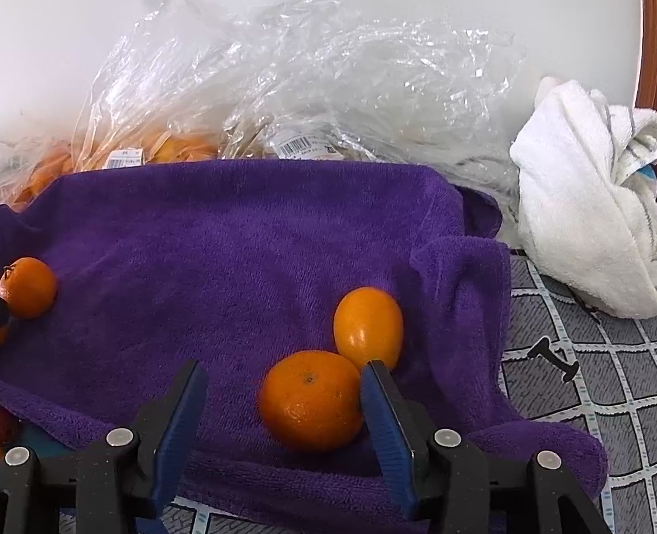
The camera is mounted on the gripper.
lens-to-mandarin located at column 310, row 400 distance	0.120 m.
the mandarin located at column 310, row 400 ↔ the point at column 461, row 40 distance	0.287 m.
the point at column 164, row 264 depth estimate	0.215 m.
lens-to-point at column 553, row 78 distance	0.321 m.
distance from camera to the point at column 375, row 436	0.094 m.
